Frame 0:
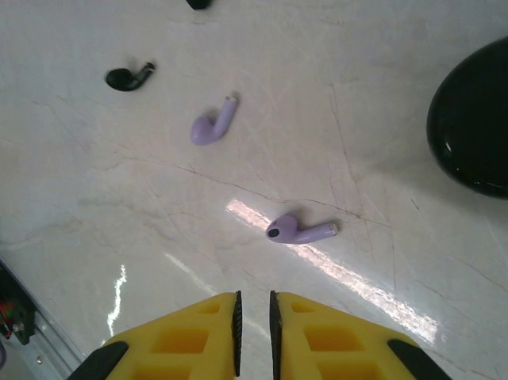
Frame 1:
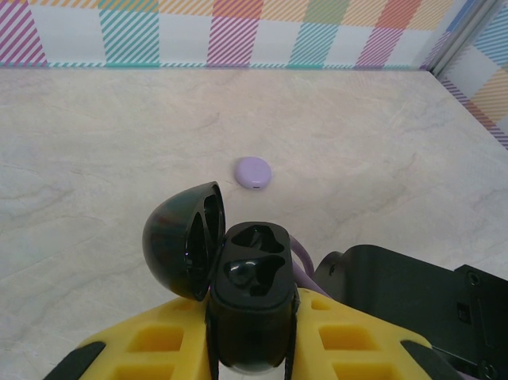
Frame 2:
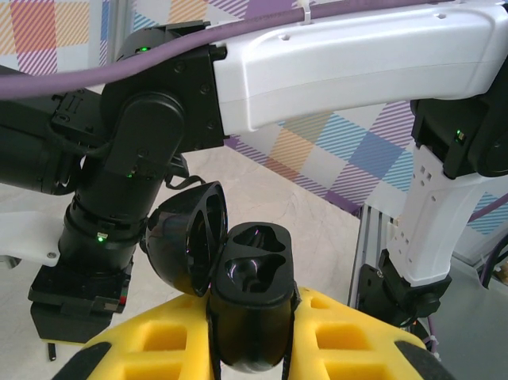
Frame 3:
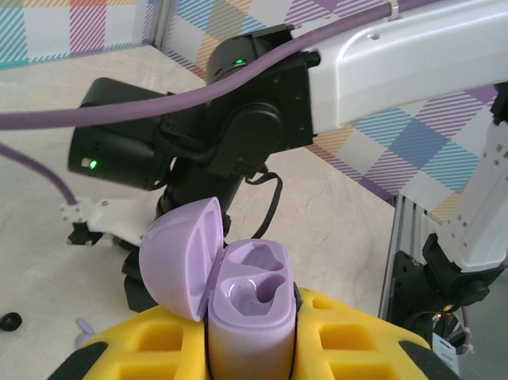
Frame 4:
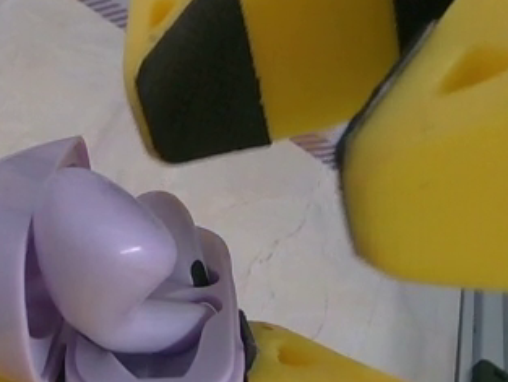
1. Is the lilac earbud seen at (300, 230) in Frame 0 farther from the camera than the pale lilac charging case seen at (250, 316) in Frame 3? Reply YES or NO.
YES
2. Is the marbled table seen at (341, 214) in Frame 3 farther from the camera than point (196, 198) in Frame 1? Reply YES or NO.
YES
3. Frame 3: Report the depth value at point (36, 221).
352 mm
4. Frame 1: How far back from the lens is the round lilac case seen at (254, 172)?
418 mm
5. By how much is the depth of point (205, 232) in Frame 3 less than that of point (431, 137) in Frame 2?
197 mm
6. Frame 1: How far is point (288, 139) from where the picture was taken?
497 mm
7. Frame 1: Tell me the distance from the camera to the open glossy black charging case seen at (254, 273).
80 mm
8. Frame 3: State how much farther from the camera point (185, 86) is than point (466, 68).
509 mm
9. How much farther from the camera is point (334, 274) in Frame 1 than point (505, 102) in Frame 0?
62 mm
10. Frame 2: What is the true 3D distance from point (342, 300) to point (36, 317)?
429 mm
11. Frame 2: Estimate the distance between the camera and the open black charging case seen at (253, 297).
72 mm
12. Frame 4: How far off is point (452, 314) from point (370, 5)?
546 mm
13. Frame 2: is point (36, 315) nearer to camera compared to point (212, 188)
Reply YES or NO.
NO
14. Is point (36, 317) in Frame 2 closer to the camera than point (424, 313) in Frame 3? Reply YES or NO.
YES
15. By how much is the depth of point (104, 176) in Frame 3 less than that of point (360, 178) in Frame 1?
267 mm
